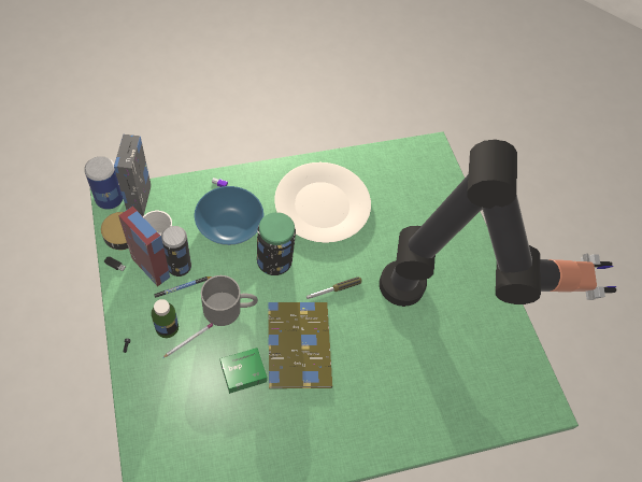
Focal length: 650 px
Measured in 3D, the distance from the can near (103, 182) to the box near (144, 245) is 0.23 meters.
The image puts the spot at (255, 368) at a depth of 1.30 meters.
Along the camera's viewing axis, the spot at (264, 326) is 1.38 meters out.
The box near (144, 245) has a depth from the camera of 1.26 meters.
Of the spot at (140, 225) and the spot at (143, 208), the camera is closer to the spot at (140, 225).
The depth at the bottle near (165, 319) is 1.28 meters.
